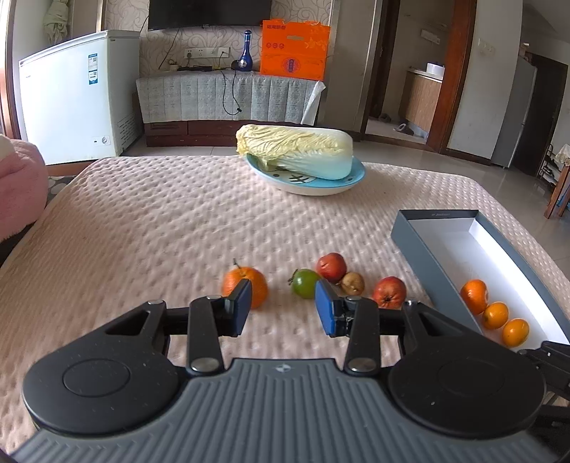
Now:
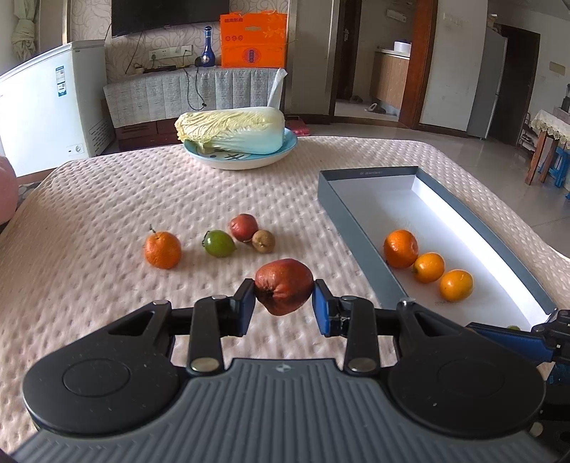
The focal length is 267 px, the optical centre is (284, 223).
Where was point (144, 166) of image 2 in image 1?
[198, 176]
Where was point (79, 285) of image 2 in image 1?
hidden
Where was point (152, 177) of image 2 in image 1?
[210, 192]
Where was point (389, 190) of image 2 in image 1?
[451, 231]
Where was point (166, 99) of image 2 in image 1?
[200, 100]
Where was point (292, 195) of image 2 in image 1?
[366, 230]
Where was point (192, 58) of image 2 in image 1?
[228, 61]
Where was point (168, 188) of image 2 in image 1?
[232, 207]
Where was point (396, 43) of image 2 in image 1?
[429, 65]
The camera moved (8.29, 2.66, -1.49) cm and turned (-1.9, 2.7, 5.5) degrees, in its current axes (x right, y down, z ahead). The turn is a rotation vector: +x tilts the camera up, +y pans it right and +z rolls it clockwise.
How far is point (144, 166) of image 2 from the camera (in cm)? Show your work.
Same point in image 1: (198, 176)
Lens distortion: too large to triangulate
Depth by eye ≈ 42.5 cm
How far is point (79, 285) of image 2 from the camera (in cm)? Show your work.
Same point in image 1: hidden, so can't triangulate
Depth by eye ≈ 21.5 cm
